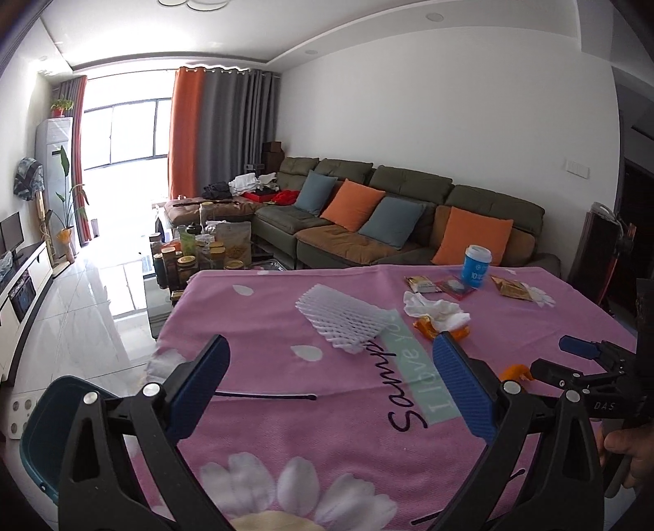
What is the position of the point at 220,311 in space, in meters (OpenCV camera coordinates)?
(-0.143, 0.062, 0.315)

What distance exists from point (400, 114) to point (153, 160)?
3787 mm

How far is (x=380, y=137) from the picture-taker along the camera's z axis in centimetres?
209.1

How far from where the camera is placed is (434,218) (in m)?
1.560

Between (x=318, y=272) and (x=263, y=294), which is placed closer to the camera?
(x=263, y=294)

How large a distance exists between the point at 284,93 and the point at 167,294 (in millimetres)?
3530

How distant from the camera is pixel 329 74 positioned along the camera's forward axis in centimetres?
238.6

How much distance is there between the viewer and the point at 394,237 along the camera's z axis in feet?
5.253

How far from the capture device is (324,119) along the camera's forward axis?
8.566 feet

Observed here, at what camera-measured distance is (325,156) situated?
8.856 ft

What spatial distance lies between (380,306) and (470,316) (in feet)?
0.505

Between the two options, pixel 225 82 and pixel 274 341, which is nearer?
pixel 274 341

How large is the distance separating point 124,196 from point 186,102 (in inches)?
73.51

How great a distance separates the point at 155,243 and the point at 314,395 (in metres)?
1.250

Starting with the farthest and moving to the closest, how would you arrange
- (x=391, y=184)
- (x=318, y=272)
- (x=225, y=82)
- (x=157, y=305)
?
(x=225, y=82) → (x=391, y=184) → (x=157, y=305) → (x=318, y=272)

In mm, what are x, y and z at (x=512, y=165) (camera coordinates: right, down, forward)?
(1269, -685, 1282)

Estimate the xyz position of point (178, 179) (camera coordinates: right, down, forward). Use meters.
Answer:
(-2.042, -1.175, 2.888)

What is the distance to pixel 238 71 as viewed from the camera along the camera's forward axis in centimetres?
269.0

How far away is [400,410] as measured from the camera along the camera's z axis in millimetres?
201

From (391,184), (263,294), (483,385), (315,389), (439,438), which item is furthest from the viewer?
(391,184)

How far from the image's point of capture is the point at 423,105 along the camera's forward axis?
168.0 centimetres

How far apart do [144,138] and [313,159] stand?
9.872 feet

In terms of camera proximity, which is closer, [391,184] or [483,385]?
[483,385]
